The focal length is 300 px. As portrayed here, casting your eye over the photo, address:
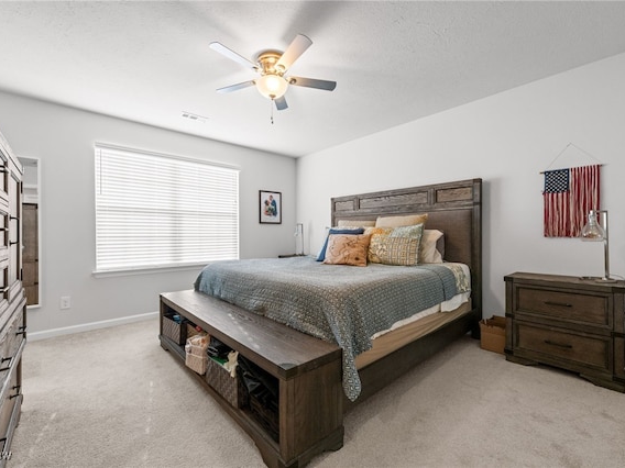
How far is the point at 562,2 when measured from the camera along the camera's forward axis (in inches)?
72.4

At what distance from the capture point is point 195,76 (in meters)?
2.55

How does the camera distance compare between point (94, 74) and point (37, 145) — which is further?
point (37, 145)

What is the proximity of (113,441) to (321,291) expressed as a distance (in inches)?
52.8

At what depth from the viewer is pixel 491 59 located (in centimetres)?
241

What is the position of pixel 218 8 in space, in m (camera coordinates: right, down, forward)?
(-0.57, -1.36, 1.78)

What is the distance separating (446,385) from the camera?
212 cm

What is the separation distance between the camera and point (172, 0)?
5.63ft

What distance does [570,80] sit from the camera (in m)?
2.62

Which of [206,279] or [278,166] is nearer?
[206,279]

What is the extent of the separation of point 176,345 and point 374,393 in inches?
63.8

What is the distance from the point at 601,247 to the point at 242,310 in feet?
9.52

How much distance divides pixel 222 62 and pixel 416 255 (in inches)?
93.6

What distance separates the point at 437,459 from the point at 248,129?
3.69 m

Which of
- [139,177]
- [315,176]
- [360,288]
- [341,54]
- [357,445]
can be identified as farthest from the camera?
[315,176]

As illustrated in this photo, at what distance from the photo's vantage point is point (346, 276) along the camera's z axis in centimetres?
221

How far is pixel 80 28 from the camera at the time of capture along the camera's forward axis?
191cm

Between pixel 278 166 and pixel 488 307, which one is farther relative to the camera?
pixel 278 166

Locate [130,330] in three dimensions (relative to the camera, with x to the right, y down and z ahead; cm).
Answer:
(-203, 107, 325)

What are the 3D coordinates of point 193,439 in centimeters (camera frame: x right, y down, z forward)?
(-63, 108, 155)

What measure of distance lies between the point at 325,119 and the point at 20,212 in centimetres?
291

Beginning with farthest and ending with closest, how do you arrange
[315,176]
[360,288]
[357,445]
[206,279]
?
1. [315,176]
2. [206,279]
3. [360,288]
4. [357,445]

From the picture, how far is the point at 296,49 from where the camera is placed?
6.21 ft
